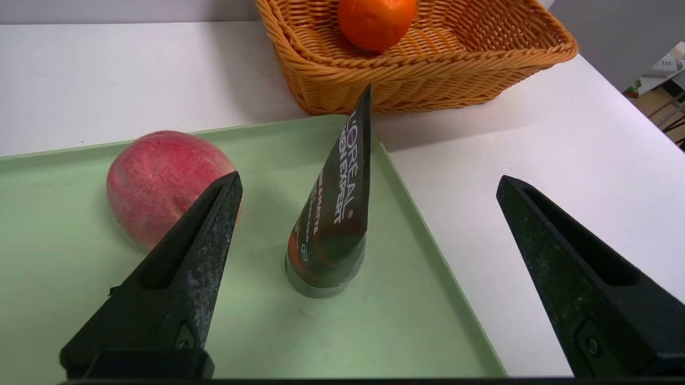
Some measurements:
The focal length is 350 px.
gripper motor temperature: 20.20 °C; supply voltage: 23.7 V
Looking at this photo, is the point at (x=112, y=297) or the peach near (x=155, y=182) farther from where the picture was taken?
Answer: The peach near (x=155, y=182)
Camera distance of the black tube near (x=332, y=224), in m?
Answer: Roughly 0.144 metres
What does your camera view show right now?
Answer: A dark L'Oréal tube stands on a green tray between my gripper fingers, with a reddish peach to the left and a wicker basket holding an orange fruit behind.
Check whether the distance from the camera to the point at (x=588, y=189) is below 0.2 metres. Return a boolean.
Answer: False
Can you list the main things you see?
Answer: Peach, dark tube, wicker basket, orange fruit, green tray
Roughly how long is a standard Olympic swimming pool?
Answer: 50 metres
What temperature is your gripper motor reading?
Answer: My gripper motor is reading 20.20 °C.
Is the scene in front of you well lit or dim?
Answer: Well lit
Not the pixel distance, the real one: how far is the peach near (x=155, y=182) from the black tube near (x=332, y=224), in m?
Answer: Roughly 0.097 metres
